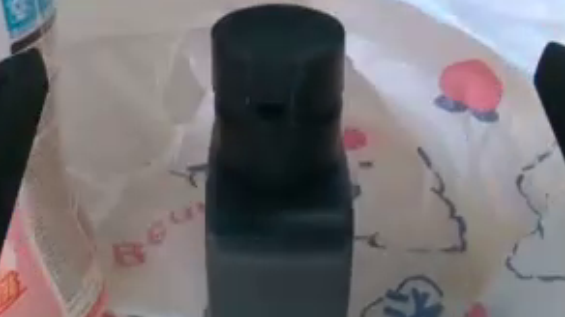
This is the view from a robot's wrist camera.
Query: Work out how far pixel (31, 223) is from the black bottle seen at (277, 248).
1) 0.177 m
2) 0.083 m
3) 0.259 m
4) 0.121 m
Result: 2) 0.083 m
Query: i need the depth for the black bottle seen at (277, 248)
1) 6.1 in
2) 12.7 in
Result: 1) 6.1 in
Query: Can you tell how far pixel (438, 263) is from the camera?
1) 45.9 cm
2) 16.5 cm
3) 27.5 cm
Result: 3) 27.5 cm
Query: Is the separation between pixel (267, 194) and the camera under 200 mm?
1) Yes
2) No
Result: 1) Yes
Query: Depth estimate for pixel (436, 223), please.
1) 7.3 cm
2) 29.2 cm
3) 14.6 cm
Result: 2) 29.2 cm
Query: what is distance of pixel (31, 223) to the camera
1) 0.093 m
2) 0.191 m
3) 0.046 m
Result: 2) 0.191 m
